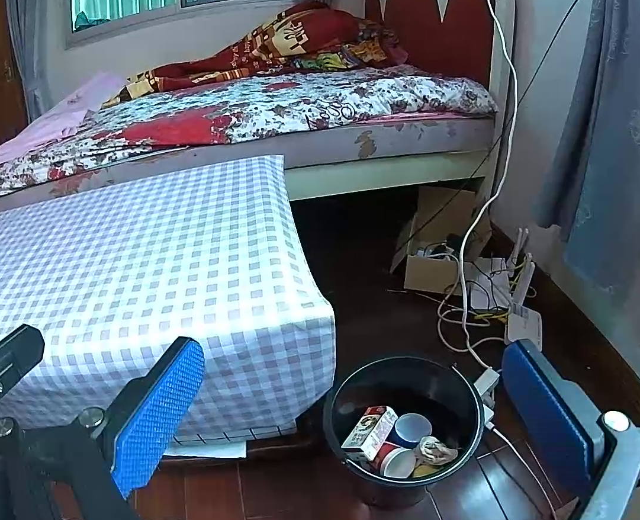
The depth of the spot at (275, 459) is 26 inches.
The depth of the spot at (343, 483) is 24 inches.
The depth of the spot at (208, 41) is 73 inches.
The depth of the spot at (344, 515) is 22 inches.
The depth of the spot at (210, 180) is 29 inches.
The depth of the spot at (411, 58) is 55 inches.
